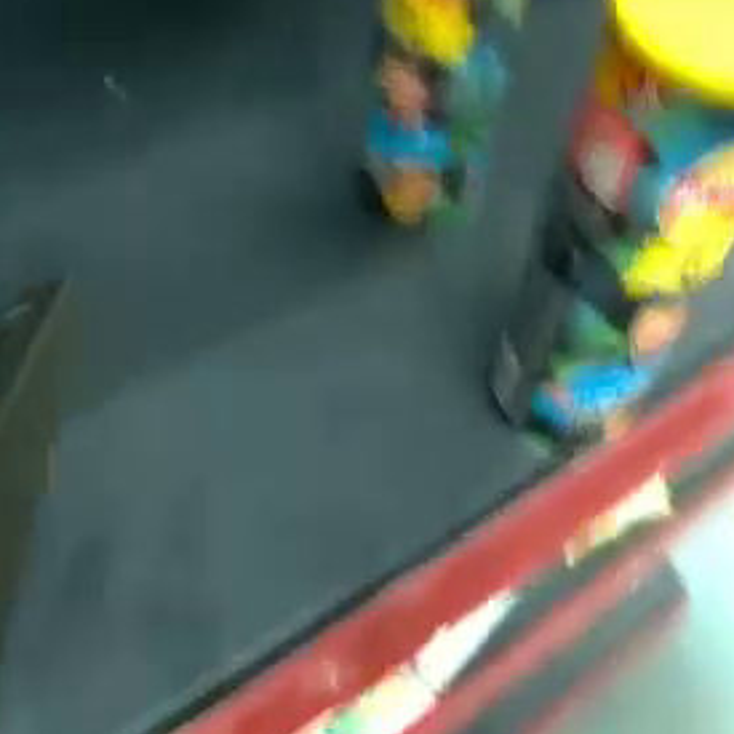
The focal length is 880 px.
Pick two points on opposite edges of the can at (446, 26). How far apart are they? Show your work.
Real size ≈ 6.0 cm
Endpoints: (382, 8), (507, 45)
Apparent size = √((507 - 382)² + (45 - 8)²) = 130 px
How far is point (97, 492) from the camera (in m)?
0.384
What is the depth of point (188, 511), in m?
0.381
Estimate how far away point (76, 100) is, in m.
0.489
